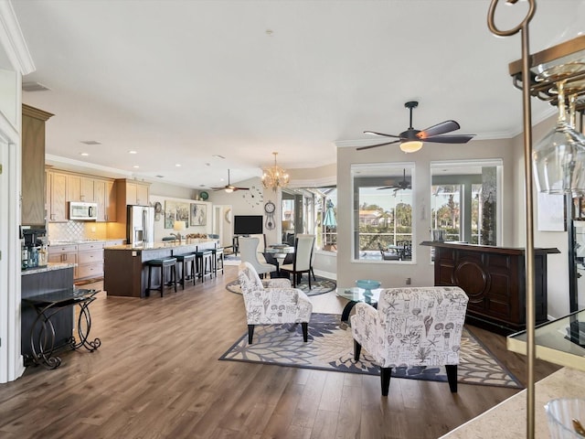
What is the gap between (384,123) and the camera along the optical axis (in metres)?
4.78

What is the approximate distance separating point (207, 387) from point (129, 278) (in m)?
3.83

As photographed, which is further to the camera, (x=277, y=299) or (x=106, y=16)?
(x=277, y=299)

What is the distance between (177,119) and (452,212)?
18.5 feet

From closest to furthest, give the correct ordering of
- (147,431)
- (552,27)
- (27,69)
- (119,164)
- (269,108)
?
(147,431) → (552,27) → (27,69) → (269,108) → (119,164)

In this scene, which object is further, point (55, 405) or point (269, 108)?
point (269, 108)

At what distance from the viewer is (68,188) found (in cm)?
699

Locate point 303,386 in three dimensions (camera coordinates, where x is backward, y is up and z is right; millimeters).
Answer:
(-2645, -1366, 94)

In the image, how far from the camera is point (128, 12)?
233 centimetres

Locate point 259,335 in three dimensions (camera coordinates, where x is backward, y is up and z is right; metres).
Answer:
(-3.80, -1.36, -0.39)

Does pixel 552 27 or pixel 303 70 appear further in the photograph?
pixel 303 70

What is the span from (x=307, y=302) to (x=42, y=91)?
3.83 meters

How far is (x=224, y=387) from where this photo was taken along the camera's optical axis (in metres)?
2.62

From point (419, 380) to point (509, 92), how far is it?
3277 mm

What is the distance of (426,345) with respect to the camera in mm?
2434

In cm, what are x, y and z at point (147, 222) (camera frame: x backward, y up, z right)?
(-889, -9, -399)

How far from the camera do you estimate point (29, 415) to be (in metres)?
2.23

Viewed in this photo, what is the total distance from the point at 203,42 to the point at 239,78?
0.68 metres

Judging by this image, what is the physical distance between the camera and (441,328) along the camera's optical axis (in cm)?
242

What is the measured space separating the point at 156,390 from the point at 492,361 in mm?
3026

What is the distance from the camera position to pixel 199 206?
42.3ft

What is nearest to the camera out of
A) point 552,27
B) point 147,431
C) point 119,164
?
point 147,431

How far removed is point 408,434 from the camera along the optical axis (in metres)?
2.04
